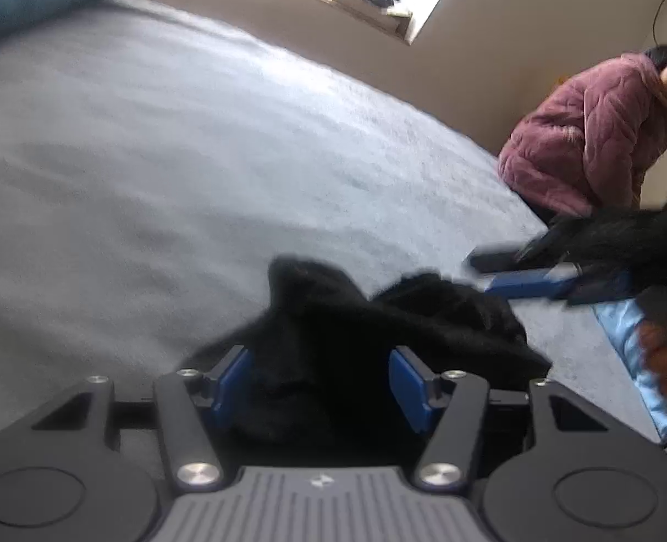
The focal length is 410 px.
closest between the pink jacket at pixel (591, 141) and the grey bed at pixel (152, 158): grey bed
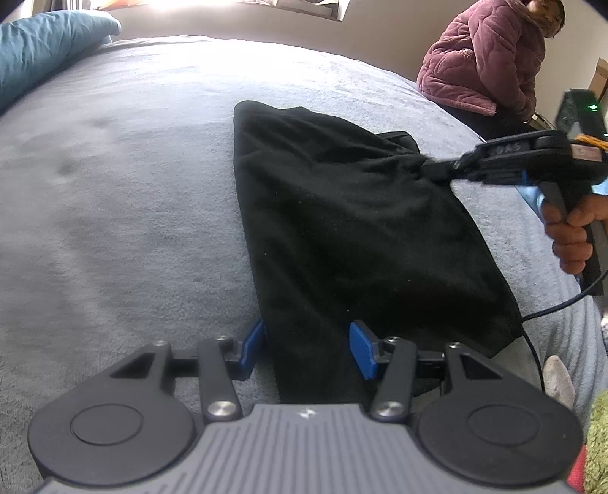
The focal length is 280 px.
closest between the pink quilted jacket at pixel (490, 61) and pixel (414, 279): pixel (414, 279)
